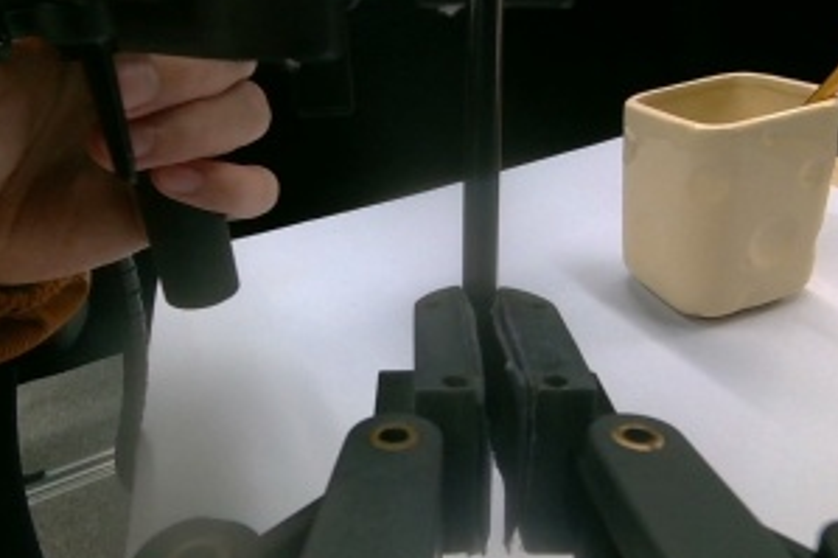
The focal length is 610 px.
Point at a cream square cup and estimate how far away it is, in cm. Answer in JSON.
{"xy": [730, 144], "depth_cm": 27.6}
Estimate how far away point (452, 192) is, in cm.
56.6
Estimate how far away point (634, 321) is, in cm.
34.4
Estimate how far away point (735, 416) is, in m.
0.270
